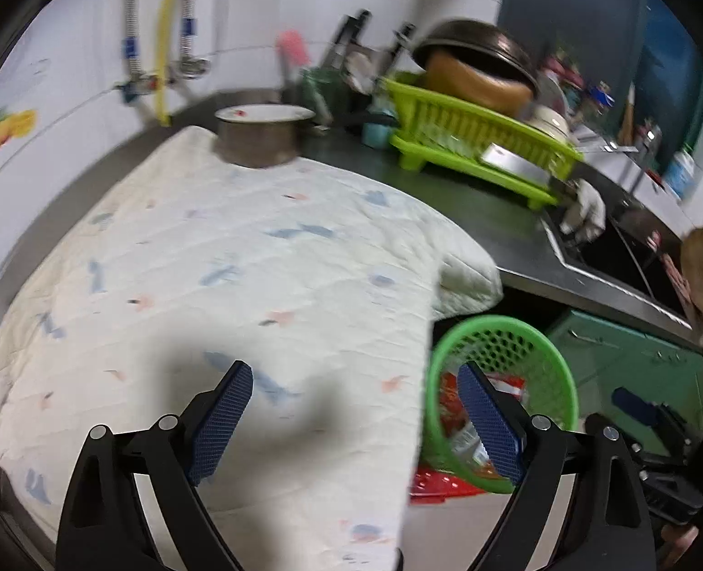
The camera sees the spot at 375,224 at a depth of 15.2 in.
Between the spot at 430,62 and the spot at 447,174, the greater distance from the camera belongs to the spot at 447,174.
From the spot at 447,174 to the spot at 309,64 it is 15.6 in.
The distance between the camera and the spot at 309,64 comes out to 18.7 in.
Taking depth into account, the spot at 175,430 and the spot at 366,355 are 8.4 in apart.
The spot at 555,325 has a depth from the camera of 18.1 in.
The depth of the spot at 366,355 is 10.4 in.
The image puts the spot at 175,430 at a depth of 2.5 in.
